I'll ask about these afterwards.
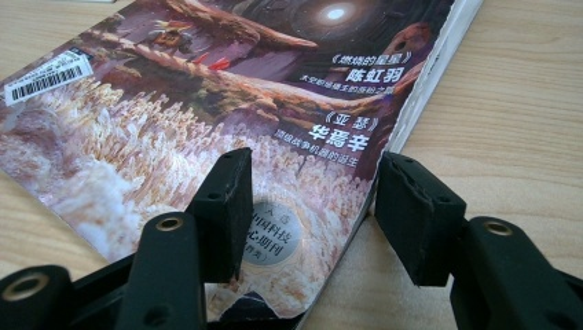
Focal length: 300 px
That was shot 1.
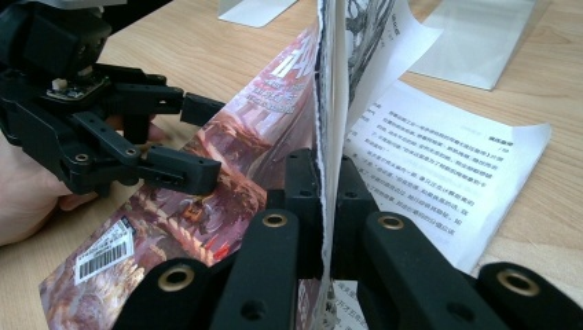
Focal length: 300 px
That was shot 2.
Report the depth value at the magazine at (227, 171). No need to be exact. 20cm
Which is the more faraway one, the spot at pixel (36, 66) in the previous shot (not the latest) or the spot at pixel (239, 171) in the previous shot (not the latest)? The spot at pixel (36, 66) in the previous shot (not the latest)
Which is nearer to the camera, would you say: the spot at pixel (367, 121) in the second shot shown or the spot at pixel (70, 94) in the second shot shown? The spot at pixel (70, 94) in the second shot shown
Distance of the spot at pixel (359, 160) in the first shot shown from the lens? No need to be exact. 10cm
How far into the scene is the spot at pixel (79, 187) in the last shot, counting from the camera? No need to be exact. 16cm
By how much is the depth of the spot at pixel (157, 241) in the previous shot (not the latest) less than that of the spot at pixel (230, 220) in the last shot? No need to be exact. 12cm
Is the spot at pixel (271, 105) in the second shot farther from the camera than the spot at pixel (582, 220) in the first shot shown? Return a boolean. True
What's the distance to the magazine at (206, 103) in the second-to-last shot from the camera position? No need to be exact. 13cm
